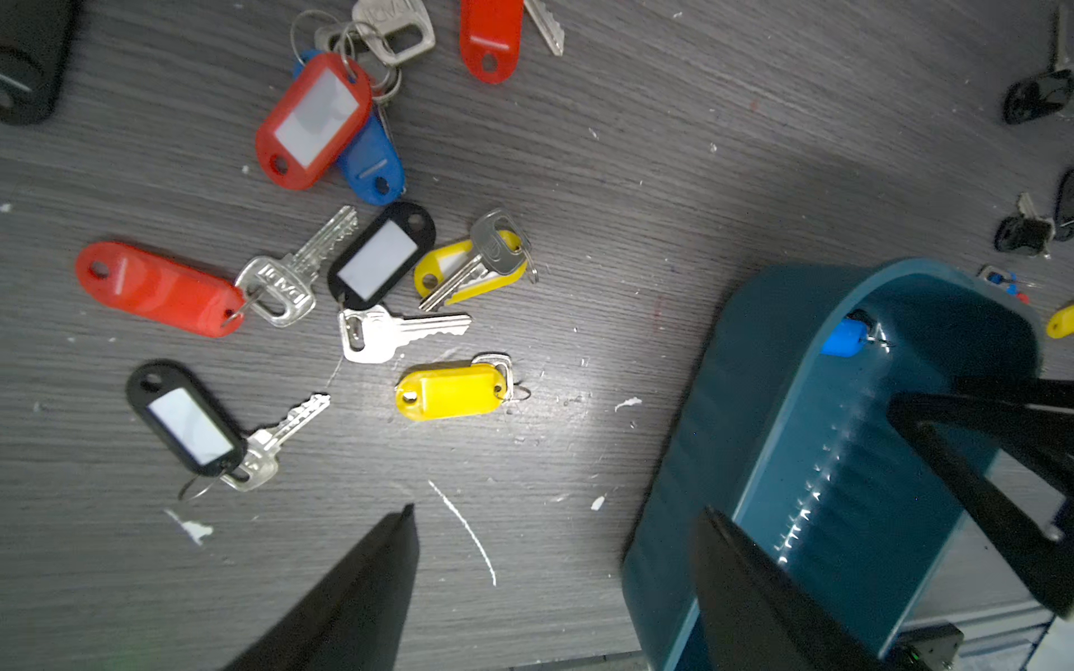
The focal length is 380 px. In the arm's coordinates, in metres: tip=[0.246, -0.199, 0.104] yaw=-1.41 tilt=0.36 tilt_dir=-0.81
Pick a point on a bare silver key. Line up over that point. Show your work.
Bare silver key: pixel (375, 334)
Spot straight below the gripper: (490, 390)
Offset right in the image ≈ -0.047 m
Offset up in the image ≈ 0.029 m
Image right, in the arm's axes = (cos(yaw), sin(yaw)) = (cos(-1.41), sin(-1.41)) = (0.160, -0.987)
Image up, in the arm's axes = (-sin(yaw), cos(yaw)) = (0.987, 0.160)
Move = offset right × image right + offset up × image up = -0.047 × (0.160, -0.987) + 0.029 × (0.987, 0.160) = (0.021, 0.051) m
Goal = tip + move = (0.246, -0.199) + (0.021, 0.051) = (0.267, -0.148) m
Length of the move = √(0.021² + 0.051²) = 0.055 m
Already lined up (within 0.02 m)? 0.055 ≥ 0.02, so no
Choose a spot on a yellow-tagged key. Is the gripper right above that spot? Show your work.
Yellow-tagged key: pixel (449, 392)
Spot straight below the gripper: (490, 390)
Offset right in the image ≈ -0.018 m
Offset up in the image ≈ 0.001 m
Image right, in the arm's axes = (cos(yaw), sin(yaw)) = (cos(-1.41), sin(-1.41)) = (0.160, -0.987)
Image up, in the arm's axes = (-sin(yaw), cos(yaw)) = (0.987, 0.160)
Move = offset right × image right + offset up × image up = -0.018 × (0.160, -0.987) + 0.001 × (0.987, 0.160) = (-0.002, 0.018) m
Goal = tip + move = (0.246, -0.199) + (-0.002, 0.018) = (0.244, -0.181) m
Length of the move = √((-0.002)² + 0.018²) = 0.018 m
Lined up (within 0.02 m)? 0.018 < 0.02, so yes
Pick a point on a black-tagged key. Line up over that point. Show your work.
Black-tagged key: pixel (173, 403)
Spot straight below the gripper: (490, 390)
Offset right in the image ≈ -0.121 m
Offset up in the image ≈ 0.009 m (measured in the arm's xy plane; from this camera angle, the point appears below the landing spot)
Image right, in the arm's axes = (cos(yaw), sin(yaw)) = (cos(-1.41), sin(-1.41)) = (0.160, -0.987)
Image up, in the arm's axes = (-sin(yaw), cos(yaw)) = (0.987, 0.160)
Move = offset right × image right + offset up × image up = -0.121 × (0.160, -0.987) + 0.009 × (0.987, 0.160) = (-0.010, 0.121) m
Goal = tip + move = (0.246, -0.199) + (-0.010, 0.121) = (0.236, -0.078) m
Length of the move = √((-0.010)² + 0.121²) = 0.121 m
Already lined up (within 0.02 m)? 0.121 ≥ 0.02, so no
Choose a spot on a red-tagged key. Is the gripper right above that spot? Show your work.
Red-tagged key: pixel (132, 280)
Spot straight below the gripper: (490, 390)
Offset right in the image ≈ -0.121 m
Offset up in the image ≈ 0.054 m
Image right, in the arm's axes = (cos(yaw), sin(yaw)) = (cos(-1.41), sin(-1.41)) = (0.160, -0.987)
Image up, in the arm's axes = (-sin(yaw), cos(yaw)) = (0.987, 0.160)
Move = offset right × image right + offset up × image up = -0.121 × (0.160, -0.987) + 0.054 × (0.987, 0.160) = (0.034, 0.128) m
Goal = tip + move = (0.246, -0.199) + (0.034, 0.128) = (0.280, -0.071) m
Length of the move = √(0.034² + 0.128²) = 0.132 m
Lined up (within 0.02 m)? 0.132 ≥ 0.02, so no
